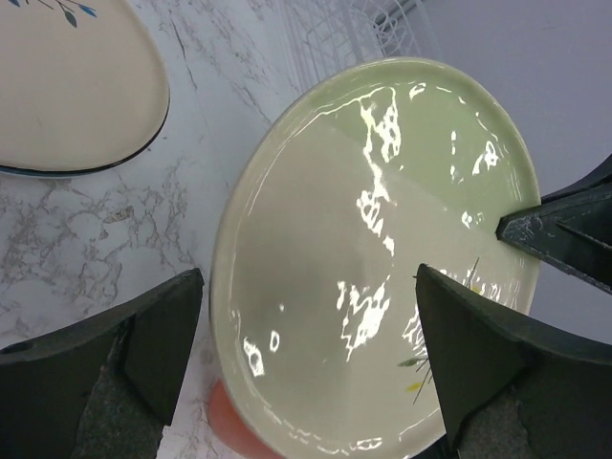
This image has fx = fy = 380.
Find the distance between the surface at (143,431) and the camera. 9.8 centimetres
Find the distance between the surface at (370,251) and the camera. 18.9 centimetres
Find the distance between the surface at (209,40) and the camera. 43.7 centimetres
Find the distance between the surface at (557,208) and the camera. 22.6 centimetres
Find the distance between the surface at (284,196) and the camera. 15.7 centimetres
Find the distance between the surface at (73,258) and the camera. 26.4 centimetres
